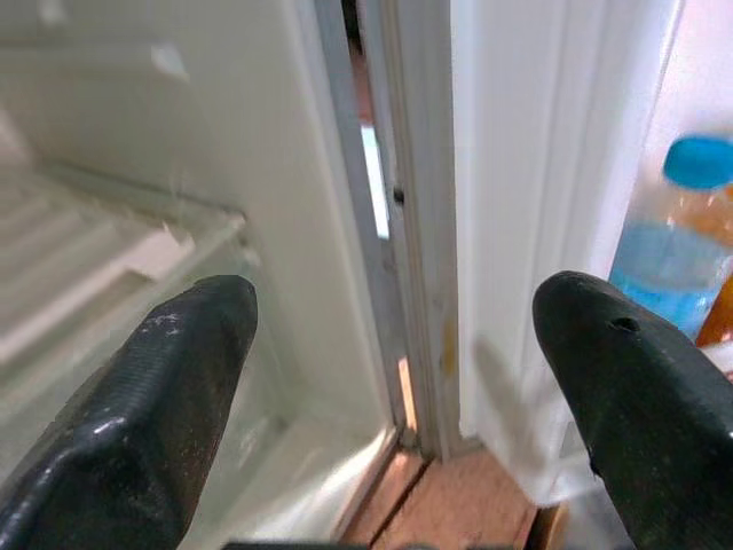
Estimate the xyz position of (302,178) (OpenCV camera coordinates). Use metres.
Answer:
(-0.034, -0.051, 0.245)

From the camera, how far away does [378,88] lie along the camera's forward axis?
19.9cm

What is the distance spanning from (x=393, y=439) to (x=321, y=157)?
0.948 ft

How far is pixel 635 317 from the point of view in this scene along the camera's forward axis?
7.6cm

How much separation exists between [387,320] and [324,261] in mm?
59

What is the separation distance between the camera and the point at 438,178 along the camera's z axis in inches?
8.46

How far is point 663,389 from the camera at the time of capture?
0.06 meters

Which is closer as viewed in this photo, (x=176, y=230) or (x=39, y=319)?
(x=39, y=319)

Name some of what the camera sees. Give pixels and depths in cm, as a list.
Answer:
- blue-capped bottle [685, 244]: 23.3 cm

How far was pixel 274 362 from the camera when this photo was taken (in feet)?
1.35

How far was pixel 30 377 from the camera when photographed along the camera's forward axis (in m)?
0.23

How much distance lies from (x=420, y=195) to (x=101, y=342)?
0.645ft

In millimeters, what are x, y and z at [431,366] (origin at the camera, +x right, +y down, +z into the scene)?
(43, 61, 318)

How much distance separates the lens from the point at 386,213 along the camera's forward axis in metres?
0.25

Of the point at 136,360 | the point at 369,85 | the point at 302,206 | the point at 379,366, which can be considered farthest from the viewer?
the point at 379,366

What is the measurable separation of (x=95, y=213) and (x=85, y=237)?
0.098 ft

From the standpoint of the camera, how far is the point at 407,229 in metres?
0.24

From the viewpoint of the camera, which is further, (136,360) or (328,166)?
(328,166)
